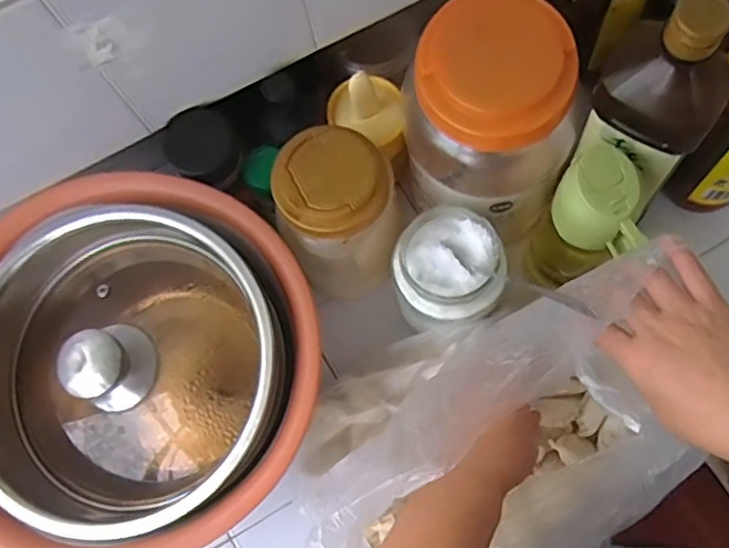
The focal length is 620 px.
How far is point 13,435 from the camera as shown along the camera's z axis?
0.503 metres

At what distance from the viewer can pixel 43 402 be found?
517 mm

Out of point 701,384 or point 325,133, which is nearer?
point 701,384

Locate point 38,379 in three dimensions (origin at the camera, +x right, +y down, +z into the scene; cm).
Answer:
(-24.9, 8.5, 51.8)

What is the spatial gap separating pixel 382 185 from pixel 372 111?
101 millimetres

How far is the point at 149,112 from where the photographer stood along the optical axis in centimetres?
52.4

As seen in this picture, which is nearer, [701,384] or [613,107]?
[701,384]

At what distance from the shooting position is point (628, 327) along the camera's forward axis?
392 mm

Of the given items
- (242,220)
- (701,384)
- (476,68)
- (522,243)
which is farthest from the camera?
(522,243)

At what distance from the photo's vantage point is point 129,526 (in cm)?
44.2

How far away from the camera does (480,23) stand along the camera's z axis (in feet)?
1.503

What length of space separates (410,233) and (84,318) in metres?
0.261

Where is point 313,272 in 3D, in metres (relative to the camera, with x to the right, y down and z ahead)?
(-0.044, 0.002, 0.607)

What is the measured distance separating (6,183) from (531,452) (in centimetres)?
44.0

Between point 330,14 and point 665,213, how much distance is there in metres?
0.369

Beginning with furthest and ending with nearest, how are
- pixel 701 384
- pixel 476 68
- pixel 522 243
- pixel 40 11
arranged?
pixel 522 243
pixel 476 68
pixel 40 11
pixel 701 384

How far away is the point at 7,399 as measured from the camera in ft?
1.665

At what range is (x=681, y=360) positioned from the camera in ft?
1.142

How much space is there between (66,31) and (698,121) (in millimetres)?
405

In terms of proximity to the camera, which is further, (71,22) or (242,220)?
(242,220)

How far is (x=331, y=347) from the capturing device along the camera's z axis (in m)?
0.599

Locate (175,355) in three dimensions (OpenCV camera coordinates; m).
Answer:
(-0.157, 0.073, 0.554)

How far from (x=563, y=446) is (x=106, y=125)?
1.446 ft
